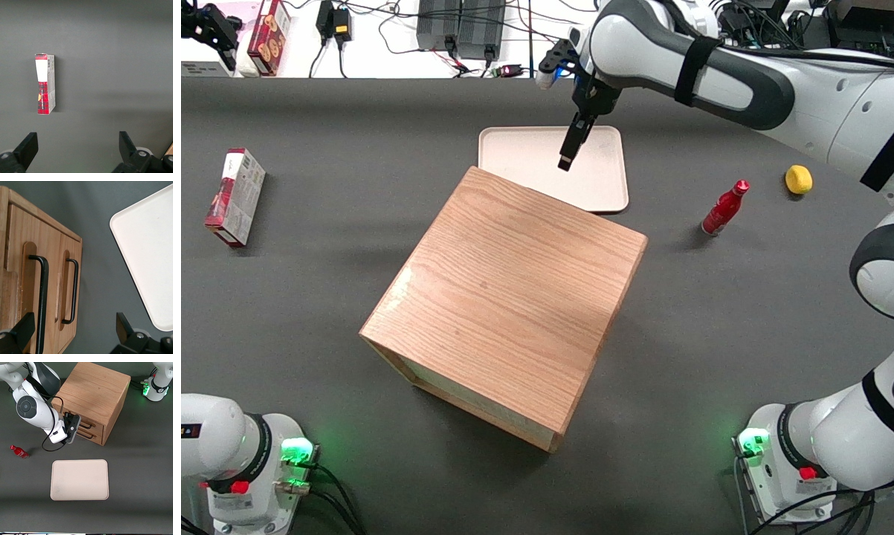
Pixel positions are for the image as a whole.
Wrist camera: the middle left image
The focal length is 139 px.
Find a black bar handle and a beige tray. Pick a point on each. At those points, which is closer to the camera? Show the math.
Black bar handle: at (44, 289), depth ~ 21.8 cm
Beige tray: at (160, 252), depth ~ 41.1 cm
Depths: 21.8 < 41.1
Closer to the camera: black bar handle
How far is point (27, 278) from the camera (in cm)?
21.9
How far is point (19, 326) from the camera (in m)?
0.12
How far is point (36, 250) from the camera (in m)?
0.24
